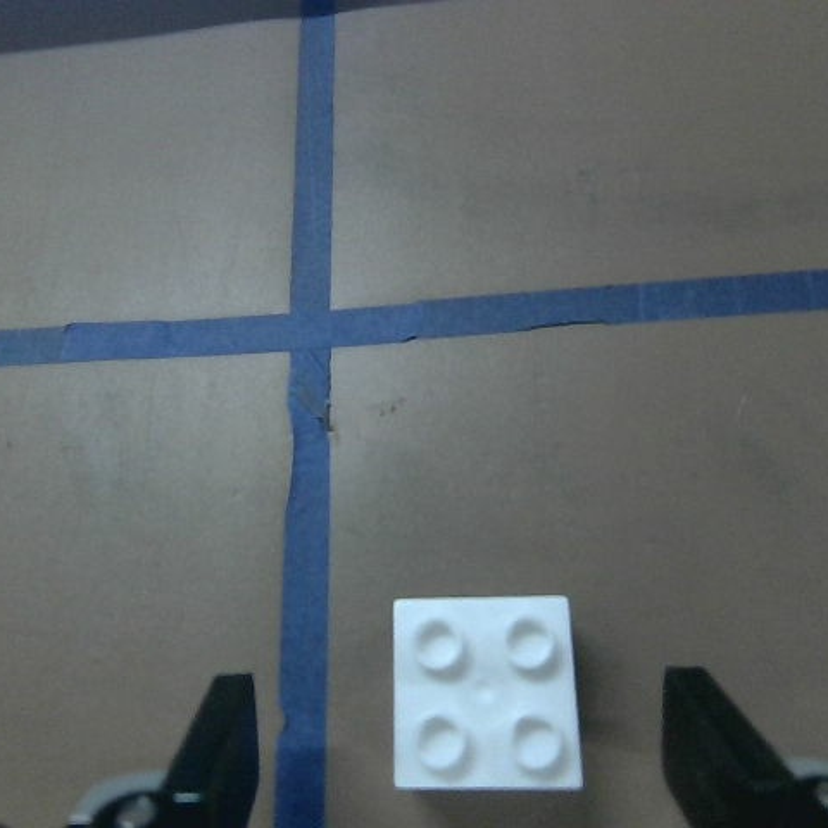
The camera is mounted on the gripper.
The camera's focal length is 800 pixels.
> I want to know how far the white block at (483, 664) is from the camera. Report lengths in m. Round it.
0.14 metres
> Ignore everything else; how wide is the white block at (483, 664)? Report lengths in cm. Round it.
3 centimetres
